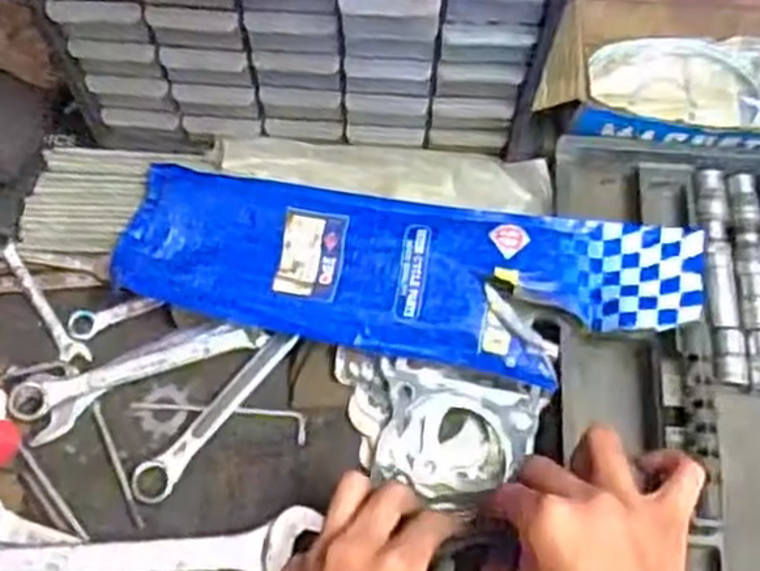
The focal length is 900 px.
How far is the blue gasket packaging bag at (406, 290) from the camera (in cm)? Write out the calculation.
Opposite edges: (115, 242), (700, 316)
True size: about 38.0 cm
Size in the image = sqrt((700 - 115)^2 + (316 - 242)^2) = 590 px
Depth = focal length * true size / size in the image = 900 * 38.0 / 590 = 58.0 cm
